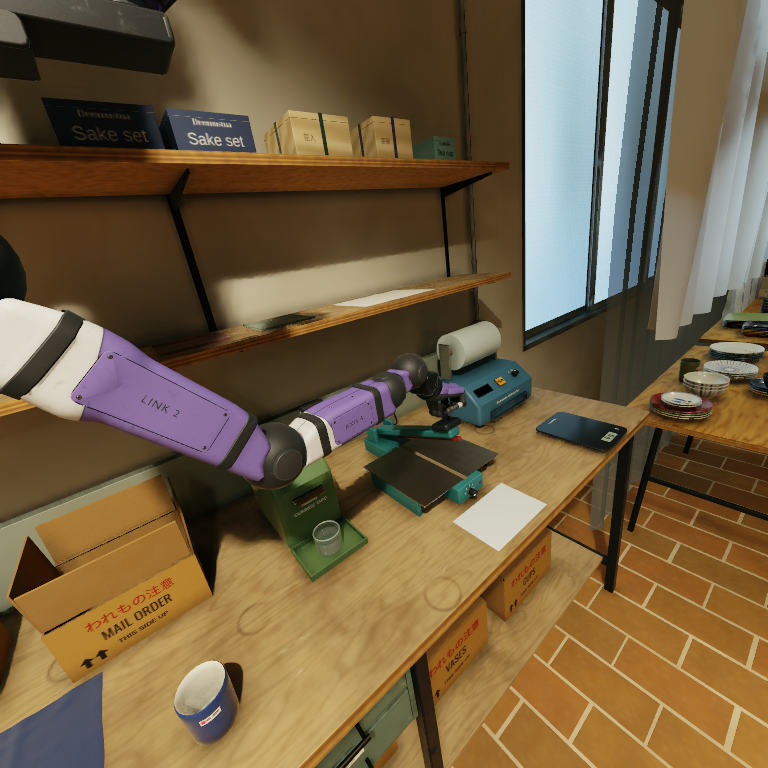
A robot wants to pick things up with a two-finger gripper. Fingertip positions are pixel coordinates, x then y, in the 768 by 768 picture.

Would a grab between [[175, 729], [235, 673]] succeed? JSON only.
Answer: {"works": true}

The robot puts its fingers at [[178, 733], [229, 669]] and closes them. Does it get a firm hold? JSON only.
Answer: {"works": true}

